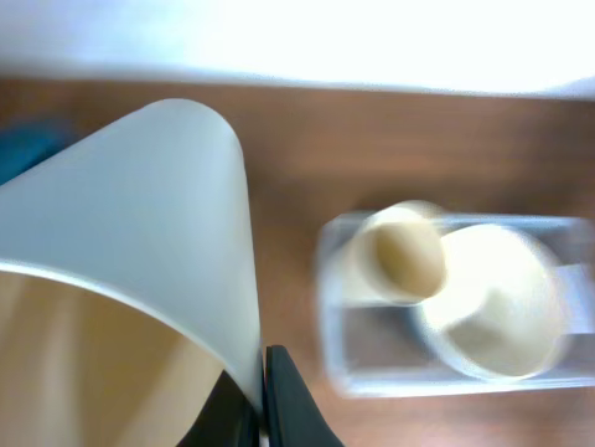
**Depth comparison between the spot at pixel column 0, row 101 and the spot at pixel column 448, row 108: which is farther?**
the spot at pixel column 448, row 108

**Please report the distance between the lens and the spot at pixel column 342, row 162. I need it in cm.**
58.3 cm

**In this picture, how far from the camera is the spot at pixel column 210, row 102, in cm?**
57.4 cm

